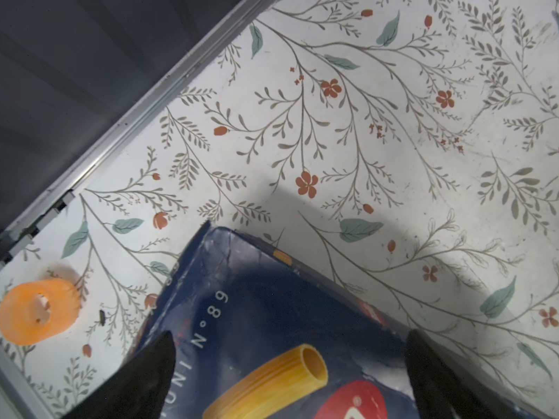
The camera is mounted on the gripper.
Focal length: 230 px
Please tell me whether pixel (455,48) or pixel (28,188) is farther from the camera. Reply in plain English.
Depth comparison of pixel (455,48) and pixel (28,188): the farther is pixel (28,188).
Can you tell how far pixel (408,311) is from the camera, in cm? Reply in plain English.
The picture puts pixel (408,311) at a depth of 16.7 cm.
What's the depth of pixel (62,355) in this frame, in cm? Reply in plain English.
The depth of pixel (62,355) is 18.2 cm.
